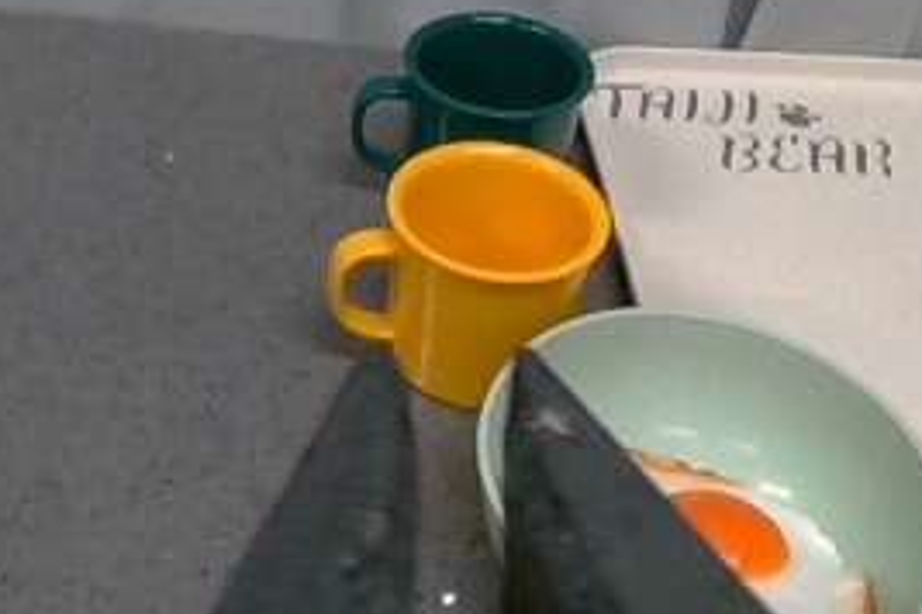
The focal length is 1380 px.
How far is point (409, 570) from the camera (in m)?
0.08
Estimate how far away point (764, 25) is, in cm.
68.0
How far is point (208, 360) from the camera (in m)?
0.51
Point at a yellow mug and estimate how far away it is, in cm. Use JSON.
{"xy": [492, 239], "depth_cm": 50.7}
